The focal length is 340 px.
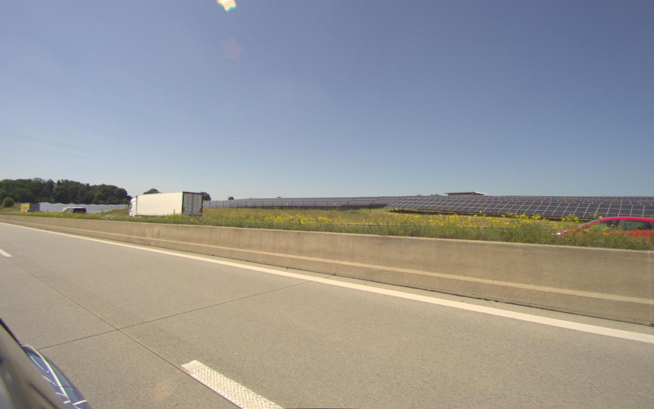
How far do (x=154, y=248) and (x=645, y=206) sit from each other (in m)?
52.9

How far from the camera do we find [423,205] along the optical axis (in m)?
58.6

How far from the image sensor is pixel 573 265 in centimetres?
474

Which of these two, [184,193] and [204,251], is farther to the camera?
[184,193]

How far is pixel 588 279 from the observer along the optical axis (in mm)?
4590

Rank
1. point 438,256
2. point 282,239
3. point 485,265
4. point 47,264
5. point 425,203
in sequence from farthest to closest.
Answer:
point 425,203 > point 47,264 > point 282,239 > point 438,256 > point 485,265

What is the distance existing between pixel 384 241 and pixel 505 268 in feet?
7.25

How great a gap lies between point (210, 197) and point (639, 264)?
132 feet

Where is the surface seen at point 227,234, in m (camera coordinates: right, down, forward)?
(-2.87, 0.92, 10.31)

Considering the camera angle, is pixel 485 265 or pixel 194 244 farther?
pixel 194 244

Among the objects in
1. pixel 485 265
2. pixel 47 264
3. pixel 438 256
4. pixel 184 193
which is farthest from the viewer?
pixel 184 193

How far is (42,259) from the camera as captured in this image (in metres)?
10.4

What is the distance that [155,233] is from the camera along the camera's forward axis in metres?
13.6

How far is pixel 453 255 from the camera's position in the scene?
19.2ft

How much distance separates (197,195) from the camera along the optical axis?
39.3m

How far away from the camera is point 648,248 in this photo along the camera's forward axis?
4347mm

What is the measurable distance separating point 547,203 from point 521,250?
51501 millimetres

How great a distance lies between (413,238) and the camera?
637 centimetres

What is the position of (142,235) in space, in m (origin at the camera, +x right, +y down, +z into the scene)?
(-7.61, 1.31, 14.45)

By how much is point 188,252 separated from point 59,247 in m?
6.68

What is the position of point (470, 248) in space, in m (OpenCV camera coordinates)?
(2.48, 0.73, 5.67)

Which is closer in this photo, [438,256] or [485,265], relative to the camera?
[485,265]

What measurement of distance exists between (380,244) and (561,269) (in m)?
2.98
